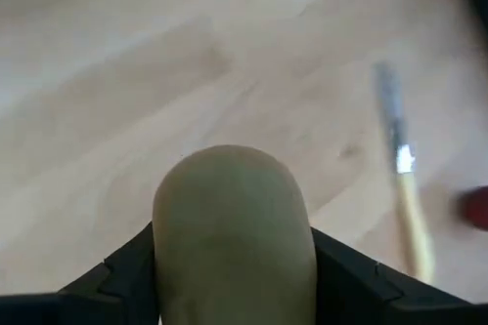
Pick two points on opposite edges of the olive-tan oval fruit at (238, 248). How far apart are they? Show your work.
True span ≈ 4.1 cm
Edges: (155, 248), (313, 248)
Span in pixels = 313 - 155 = 158 px
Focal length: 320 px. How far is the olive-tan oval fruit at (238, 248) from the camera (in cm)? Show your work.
Distance = focal length * true span / span in pixels = 320 * 4.1 / 158 = 8.3 cm
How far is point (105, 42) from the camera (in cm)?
22.2
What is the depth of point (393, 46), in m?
0.304
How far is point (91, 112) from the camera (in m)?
0.218
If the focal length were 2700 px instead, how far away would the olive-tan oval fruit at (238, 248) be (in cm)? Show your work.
Distance = focal length * true span / span in pixels = 2700 * 4.1 / 158 = 70.1 cm
